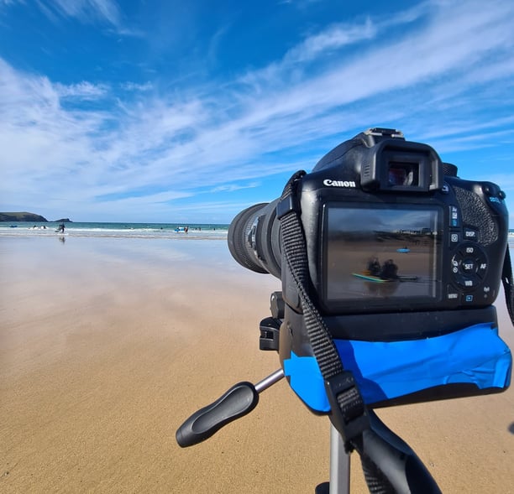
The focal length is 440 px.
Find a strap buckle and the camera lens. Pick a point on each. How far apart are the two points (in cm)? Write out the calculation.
Strap buckle: pixel (346, 407), depth ~ 23.3 cm
Camera lens: pixel (256, 238), depth ~ 42.0 cm
Gap in the image plane ~ 10.4 cm
Depth gap = 42.0 - 23.3 = 18.7 cm
Total distance = sqrt(gap in the image plane**2 + depth gap**2) = sqrt(10.4**2 + 18.7**2) = 21.4 cm
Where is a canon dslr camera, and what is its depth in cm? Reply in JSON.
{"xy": [385, 244], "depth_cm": 26.8}
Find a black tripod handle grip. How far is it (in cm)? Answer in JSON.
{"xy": [217, 414], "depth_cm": 28.9}
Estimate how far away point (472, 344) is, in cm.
27.5
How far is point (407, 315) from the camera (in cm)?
27.3
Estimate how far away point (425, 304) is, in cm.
27.5
